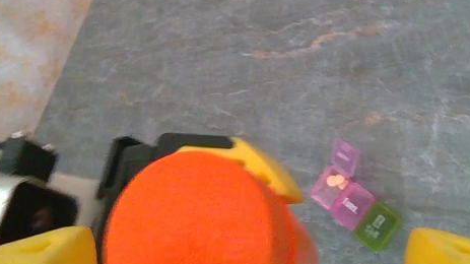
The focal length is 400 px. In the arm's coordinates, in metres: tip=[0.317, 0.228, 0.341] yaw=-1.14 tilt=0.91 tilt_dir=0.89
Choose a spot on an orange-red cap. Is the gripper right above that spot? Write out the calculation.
Orange-red cap: pixel (197, 247)
Where the gripper would land: (267, 245)
Offset right in the picture ≈ -0.018 m
Offset up in the picture ≈ -0.001 m
Picture right, in the arm's axes = (cos(yaw), sin(yaw)) = (cos(-1.14), sin(-1.14)) = (0.418, -0.909)
Picture up, in the arm's axes = (-sin(yaw), cos(yaw)) = (0.909, 0.418)
Move = offset right × picture right + offset up × picture up = -0.018 × (0.418, -0.909) + (-0.001) × (0.909, 0.418) = (-0.008, 0.016) m
Goal = tip + move = (0.317, 0.228) + (-0.008, 0.016) = (0.309, 0.244) m
Distance to move = √((-0.008)² + 0.016²) = 0.018 m
Lined up (within 0.02 m)? 0.018 < 0.02, so yes
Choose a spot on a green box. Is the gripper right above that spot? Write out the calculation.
Green box: pixel (375, 232)
Where the gripper would land: (267, 245)
Offset right in the picture ≈ -0.040 m, after correcting for the viewing angle (in raw pixels, the point is right of the landing spot)
Offset up in the picture ≈ 0.005 m
Picture right, in the arm's axes = (cos(yaw), sin(yaw)) = (cos(-1.14), sin(-1.14)) = (0.418, -0.909)
Picture up, in the arm's axes = (-sin(yaw), cos(yaw)) = (0.909, 0.418)
Move = offset right × picture right + offset up × picture up = -0.040 × (0.418, -0.909) + 0.005 × (0.909, 0.418) = (-0.012, 0.038) m
Goal = tip + move = (0.317, 0.228) + (-0.012, 0.038) = (0.305, 0.266) m
Distance to move = √((-0.012)² + 0.038²) = 0.040 m
Lined up (within 0.02 m)? 0.040 ≥ 0.02, so no
